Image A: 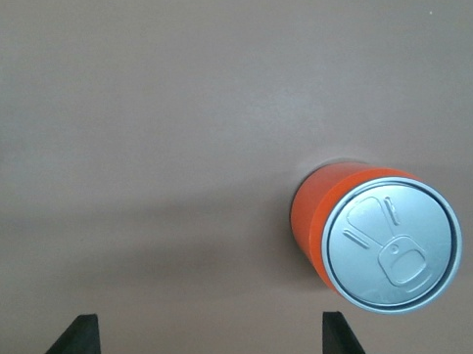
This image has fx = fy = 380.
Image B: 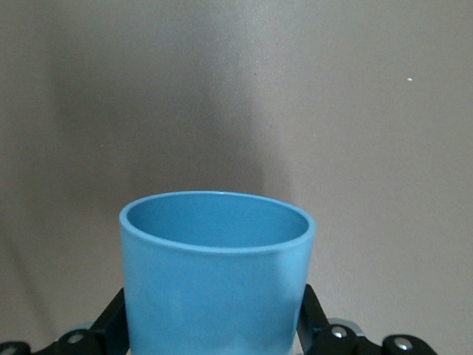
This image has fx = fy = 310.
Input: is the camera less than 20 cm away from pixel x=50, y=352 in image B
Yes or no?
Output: Yes
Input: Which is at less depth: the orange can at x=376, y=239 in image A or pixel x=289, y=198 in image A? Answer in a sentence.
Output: The orange can at x=376, y=239 in image A is nearer the lens.
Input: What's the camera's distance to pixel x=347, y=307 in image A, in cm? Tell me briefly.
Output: Estimated at 66.3 cm.
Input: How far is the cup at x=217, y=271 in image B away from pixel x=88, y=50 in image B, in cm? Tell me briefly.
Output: Just about 17.7 cm.
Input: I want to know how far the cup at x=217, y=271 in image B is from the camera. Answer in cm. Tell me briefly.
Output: Depth: 10.2 cm.
